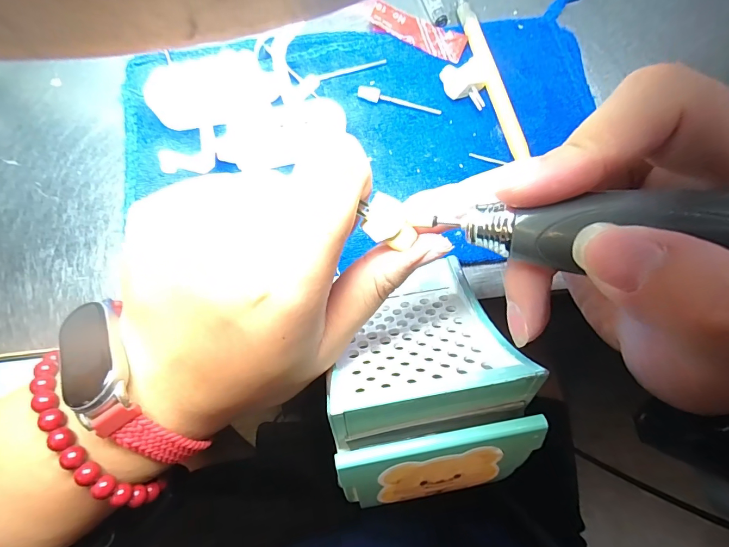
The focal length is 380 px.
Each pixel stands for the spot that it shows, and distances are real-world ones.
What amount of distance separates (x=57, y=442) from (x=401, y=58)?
25.0cm

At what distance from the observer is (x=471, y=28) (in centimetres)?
23.0

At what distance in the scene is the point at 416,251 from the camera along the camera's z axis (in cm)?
12.9

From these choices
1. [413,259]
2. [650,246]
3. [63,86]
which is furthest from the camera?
[63,86]

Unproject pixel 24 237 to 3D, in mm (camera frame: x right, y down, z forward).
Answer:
(-184, -19, 199)

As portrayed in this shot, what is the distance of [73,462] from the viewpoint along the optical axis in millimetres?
130

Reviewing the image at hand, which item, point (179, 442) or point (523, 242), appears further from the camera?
point (179, 442)

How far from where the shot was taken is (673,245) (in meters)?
0.087

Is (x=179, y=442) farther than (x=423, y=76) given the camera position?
No

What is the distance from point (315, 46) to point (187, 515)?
43.4 cm

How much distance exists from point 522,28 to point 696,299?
222mm

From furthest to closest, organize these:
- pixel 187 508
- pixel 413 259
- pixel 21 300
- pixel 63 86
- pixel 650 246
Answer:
1. pixel 187 508
2. pixel 63 86
3. pixel 21 300
4. pixel 413 259
5. pixel 650 246

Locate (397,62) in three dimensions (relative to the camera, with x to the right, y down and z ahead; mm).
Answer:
(19, -127, 230)

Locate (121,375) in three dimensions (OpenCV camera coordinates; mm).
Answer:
(-86, 36, 131)

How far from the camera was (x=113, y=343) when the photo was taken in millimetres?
137

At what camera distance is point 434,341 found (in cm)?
16.6

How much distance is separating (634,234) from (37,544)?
21.8cm

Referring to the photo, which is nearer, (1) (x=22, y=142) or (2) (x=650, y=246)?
(2) (x=650, y=246)

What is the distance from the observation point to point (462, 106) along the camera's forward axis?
22.4 centimetres

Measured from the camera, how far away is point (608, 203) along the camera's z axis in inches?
3.97

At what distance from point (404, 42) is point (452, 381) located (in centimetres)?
20.1

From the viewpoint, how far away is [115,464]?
0.139m
